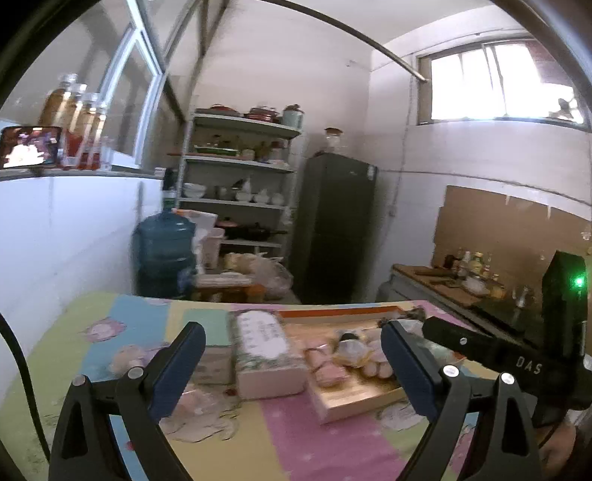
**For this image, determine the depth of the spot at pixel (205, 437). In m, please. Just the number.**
0.16

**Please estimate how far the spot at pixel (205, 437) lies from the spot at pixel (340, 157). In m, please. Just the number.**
2.02

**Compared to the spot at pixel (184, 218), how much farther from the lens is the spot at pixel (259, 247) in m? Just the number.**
1.20

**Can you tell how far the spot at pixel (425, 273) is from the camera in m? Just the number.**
1.23

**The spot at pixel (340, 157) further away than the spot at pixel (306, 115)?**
no

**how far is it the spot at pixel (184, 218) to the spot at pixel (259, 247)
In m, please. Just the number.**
1.22

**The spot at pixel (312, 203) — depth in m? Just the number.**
2.05

